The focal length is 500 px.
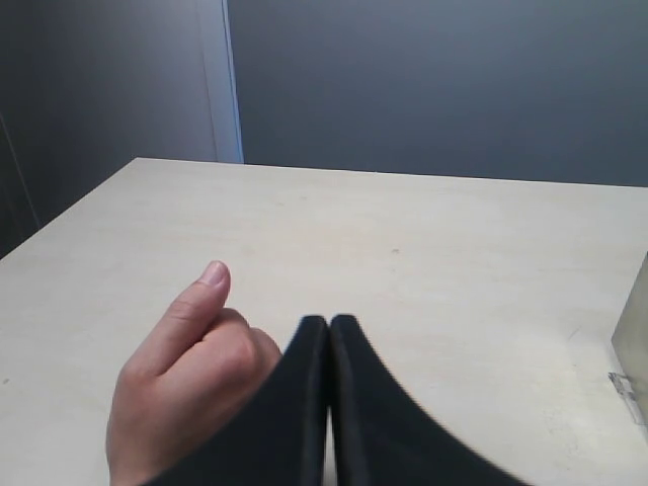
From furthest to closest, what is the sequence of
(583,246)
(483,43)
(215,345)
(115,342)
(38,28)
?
(38,28)
(483,43)
(583,246)
(115,342)
(215,345)

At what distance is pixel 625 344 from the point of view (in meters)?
0.393

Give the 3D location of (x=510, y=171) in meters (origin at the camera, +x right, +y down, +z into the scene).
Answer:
(0.396, -0.103, 1.052)

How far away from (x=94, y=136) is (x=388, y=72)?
72.6cm

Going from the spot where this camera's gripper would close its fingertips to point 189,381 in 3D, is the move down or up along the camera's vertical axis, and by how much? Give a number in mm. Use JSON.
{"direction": "down", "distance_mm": 43}

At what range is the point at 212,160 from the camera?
117.6cm

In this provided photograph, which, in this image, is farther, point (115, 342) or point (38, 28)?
point (38, 28)

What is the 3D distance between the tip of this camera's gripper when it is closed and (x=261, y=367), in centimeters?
14.2

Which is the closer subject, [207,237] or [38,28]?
[207,237]

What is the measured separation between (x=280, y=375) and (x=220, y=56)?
1029 mm

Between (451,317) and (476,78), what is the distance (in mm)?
660

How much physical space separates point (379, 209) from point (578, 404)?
12.97 inches

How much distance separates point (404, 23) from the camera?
36.70 inches

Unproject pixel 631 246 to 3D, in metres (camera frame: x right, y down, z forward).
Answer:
(0.343, 0.029, 0.558)

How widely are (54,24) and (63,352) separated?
0.972 m

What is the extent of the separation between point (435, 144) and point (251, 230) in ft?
1.922

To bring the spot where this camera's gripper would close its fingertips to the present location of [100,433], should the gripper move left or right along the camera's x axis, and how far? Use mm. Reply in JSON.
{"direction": "left", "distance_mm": 152}

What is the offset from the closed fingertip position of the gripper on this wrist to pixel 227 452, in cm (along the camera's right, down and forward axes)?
(-1.4, -0.1, -5.2)

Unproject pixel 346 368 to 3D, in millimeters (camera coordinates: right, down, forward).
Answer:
(4, 26, 89)

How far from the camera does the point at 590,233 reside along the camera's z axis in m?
0.581

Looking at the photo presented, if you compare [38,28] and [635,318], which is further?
[38,28]

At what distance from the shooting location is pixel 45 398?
0.369 metres

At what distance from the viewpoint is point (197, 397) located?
23.2cm

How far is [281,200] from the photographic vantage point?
0.660 metres

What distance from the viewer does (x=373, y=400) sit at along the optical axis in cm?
8.3

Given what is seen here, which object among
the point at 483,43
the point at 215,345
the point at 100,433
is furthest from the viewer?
the point at 483,43

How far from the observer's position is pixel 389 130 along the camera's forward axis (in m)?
1.050
